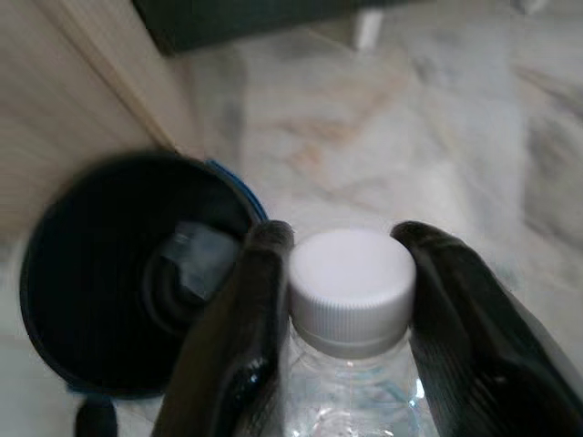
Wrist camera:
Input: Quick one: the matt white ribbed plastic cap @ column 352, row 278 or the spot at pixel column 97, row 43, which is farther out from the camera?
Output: The spot at pixel column 97, row 43
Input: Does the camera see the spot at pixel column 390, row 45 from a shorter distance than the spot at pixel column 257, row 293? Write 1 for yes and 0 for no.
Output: 0
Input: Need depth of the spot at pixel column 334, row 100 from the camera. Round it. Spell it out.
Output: Eighty-three centimetres
